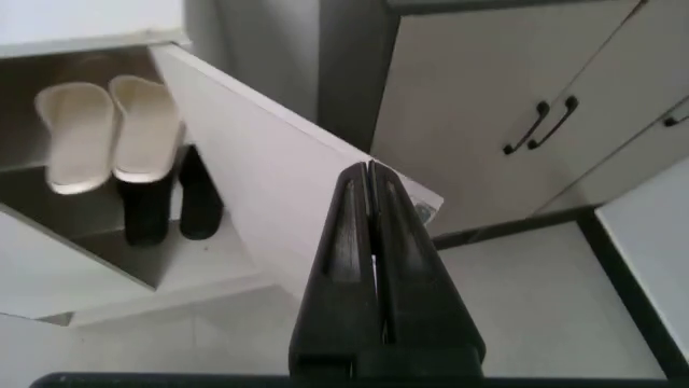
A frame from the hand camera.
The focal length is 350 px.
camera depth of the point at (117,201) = 28.0 inches.
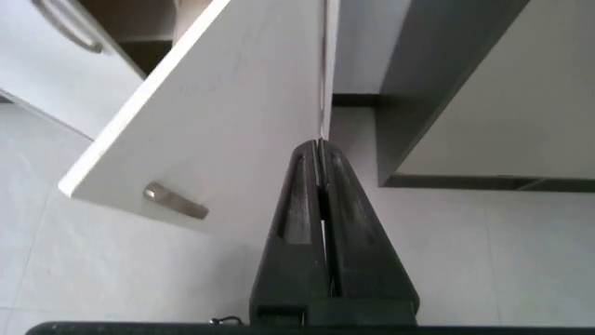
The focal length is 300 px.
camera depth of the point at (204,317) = 37.3 inches.
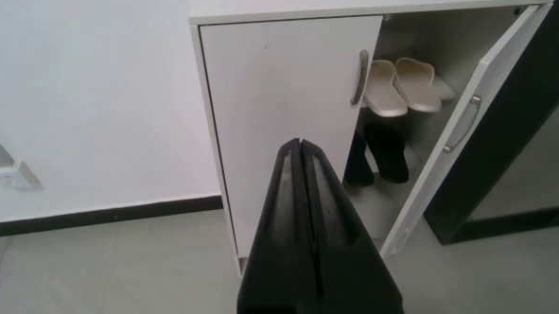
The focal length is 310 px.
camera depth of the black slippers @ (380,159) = 29.8 inches.
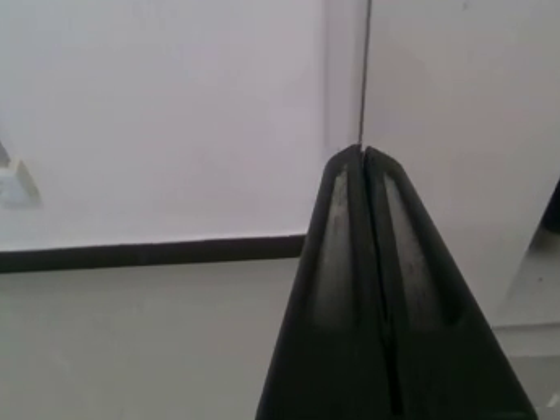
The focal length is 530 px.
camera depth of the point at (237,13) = 28.2 inches.
